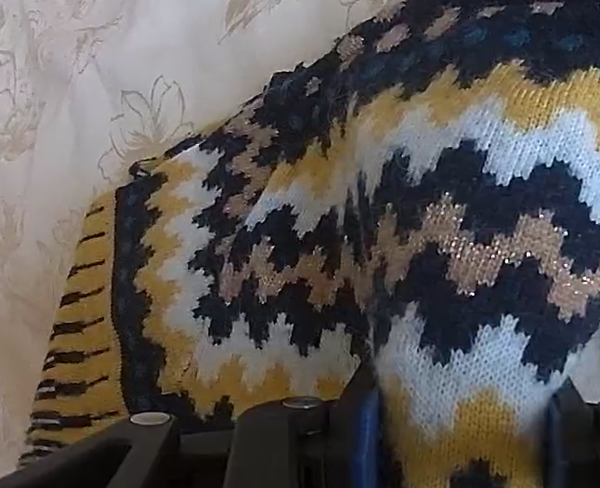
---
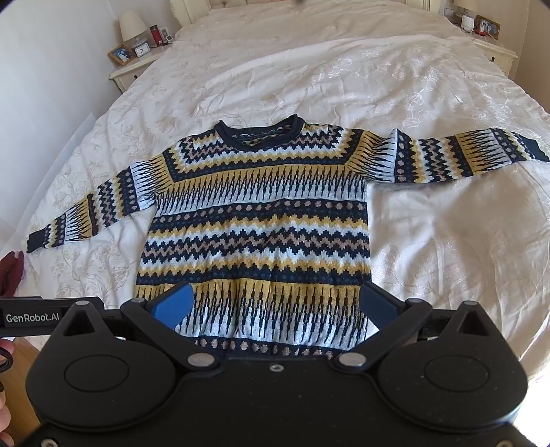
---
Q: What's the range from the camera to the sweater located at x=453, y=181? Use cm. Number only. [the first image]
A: 10.6
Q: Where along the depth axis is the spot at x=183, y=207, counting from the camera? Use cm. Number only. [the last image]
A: 46.1
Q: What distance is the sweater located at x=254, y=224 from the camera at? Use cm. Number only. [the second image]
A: 40.9
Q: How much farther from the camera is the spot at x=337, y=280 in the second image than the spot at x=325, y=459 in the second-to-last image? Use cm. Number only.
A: 24.1
